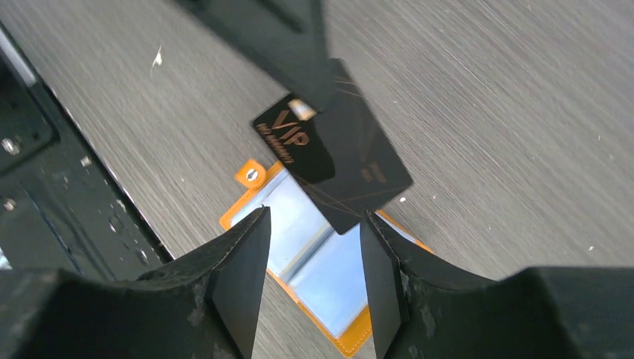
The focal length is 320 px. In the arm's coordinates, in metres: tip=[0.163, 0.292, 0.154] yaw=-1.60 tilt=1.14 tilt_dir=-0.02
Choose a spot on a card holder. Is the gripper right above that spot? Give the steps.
Card holder: pixel (315, 265)
Spot straight below the gripper: (316, 239)
Offset right in the image: about 0.000 m
Offset up in the image: about -0.022 m
Image right, in the arm's axes = (cos(yaw), sin(yaw)) = (cos(-1.60), sin(-1.60)) = (-0.029, -1.000)
Image up, in the arm's axes = (-sin(yaw), cos(yaw)) = (1.000, -0.029)
Move = offset right * image right + offset up * image up = 0.000 * (-0.029, -1.000) + (-0.022) * (1.000, -0.029) = (-0.022, 0.001) m
New position = tip + move = (0.163, 0.292) + (-0.022, 0.001) = (0.141, 0.293) m
Length of the move = sqrt((-0.022)^2 + 0.001^2) = 0.022 m
Lined up (within 0.02 m)? 0.022 >= 0.02, so no
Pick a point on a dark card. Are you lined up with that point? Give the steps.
Dark card: pixel (331, 145)
Spot straight below the gripper: (316, 239)
Offset right in the image: about 0.009 m
Offset up in the image: about 0.038 m
Image right, in the arm's axes = (cos(yaw), sin(yaw)) = (cos(-1.60), sin(-1.60)) = (-0.029, -1.000)
Image up, in the arm's axes = (-sin(yaw), cos(yaw)) = (1.000, -0.029)
Move = offset right * image right + offset up * image up = 0.009 * (-0.029, -1.000) + 0.038 * (1.000, -0.029) = (0.038, -0.010) m
New position = tip + move = (0.163, 0.292) + (0.038, -0.010) = (0.201, 0.282) m
Length of the move = sqrt(0.038^2 + (-0.010)^2) = 0.039 m
Lined up (within 0.02 m)? 0.039 >= 0.02, so no
